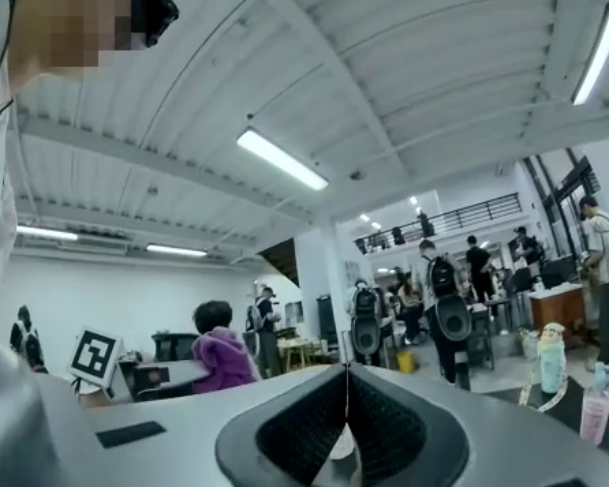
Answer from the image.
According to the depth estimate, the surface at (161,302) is 3.98 m from the camera.
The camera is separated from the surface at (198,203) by 3.11 m.
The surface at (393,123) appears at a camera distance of 1.92 m.
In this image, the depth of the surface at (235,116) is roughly 1.77 m.
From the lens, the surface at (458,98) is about 1.50 m away.
